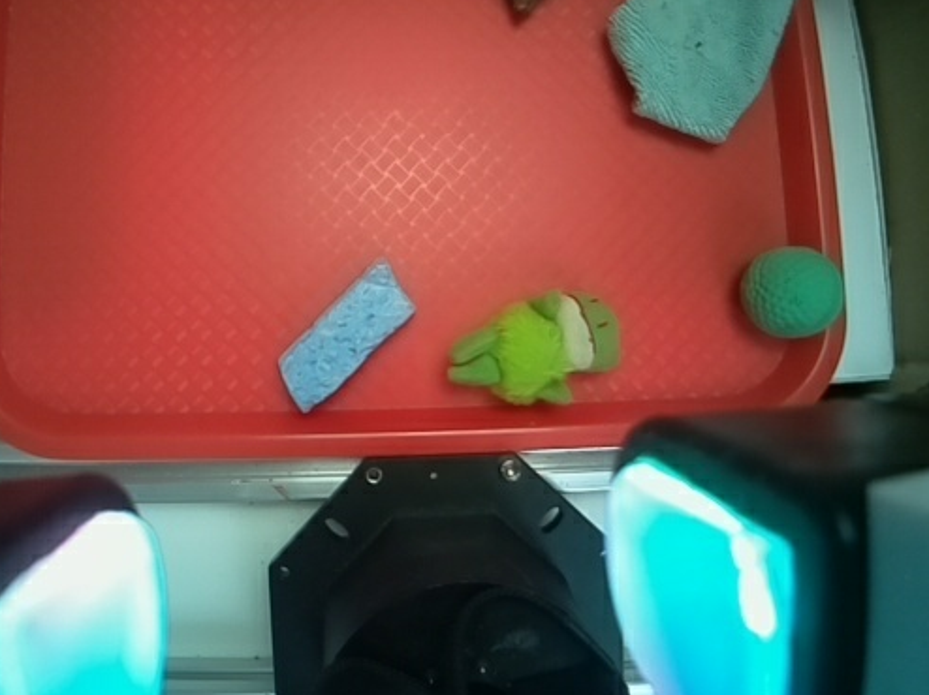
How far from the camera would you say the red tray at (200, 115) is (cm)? That's 29cm.
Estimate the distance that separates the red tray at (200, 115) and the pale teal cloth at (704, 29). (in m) ~0.25m
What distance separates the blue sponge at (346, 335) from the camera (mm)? The depth is 268mm.
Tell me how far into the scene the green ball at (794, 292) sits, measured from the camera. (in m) Approximately 0.25m.
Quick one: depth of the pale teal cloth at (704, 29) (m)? The pale teal cloth at (704, 29) sits about 0.29m away.
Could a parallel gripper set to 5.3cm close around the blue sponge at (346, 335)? yes
